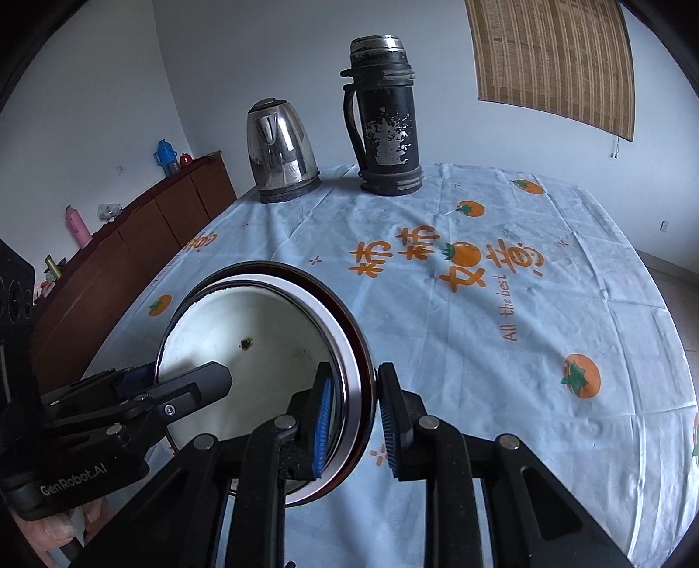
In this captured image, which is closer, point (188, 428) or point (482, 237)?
point (188, 428)

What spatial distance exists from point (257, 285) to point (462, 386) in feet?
0.636

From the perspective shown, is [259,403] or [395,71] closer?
[259,403]

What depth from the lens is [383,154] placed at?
0.450 m

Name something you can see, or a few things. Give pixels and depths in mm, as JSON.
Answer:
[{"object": "wooden sideboard", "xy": [130, 244], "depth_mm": 1404}, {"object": "light blue tablecloth", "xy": [524, 328], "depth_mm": 245}]

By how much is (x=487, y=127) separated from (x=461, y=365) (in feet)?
5.522

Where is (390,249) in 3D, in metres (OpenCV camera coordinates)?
(0.054, -0.073, 0.377)

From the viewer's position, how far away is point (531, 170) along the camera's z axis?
1.309 meters

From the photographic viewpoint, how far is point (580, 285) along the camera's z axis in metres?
0.269

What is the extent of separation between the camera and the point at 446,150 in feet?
4.806

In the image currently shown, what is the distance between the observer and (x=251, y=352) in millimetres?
149

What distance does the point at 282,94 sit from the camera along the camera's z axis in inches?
58.00

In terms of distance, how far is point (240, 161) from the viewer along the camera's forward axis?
203.0 cm

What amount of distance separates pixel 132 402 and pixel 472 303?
30.9 cm

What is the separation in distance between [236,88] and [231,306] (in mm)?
2326

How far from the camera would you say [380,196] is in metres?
0.510

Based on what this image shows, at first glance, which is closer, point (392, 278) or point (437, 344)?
point (437, 344)

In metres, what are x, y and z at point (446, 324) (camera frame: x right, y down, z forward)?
(0.100, 0.025, 0.270)
